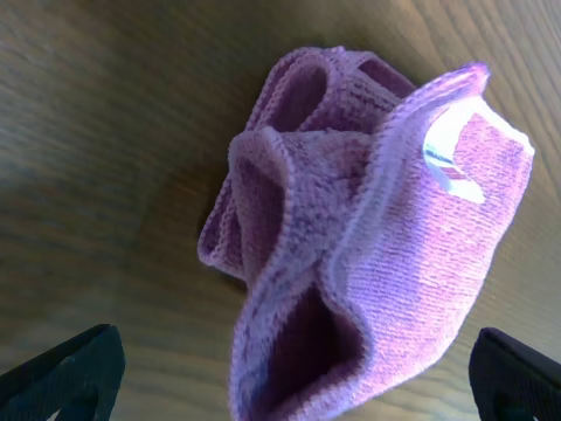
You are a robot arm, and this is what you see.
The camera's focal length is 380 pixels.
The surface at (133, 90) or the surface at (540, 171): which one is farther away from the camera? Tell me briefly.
Farther: the surface at (540, 171)
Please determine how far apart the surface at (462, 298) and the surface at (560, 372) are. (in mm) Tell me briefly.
94 millimeters
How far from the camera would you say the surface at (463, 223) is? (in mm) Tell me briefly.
Maybe 138 millimeters.
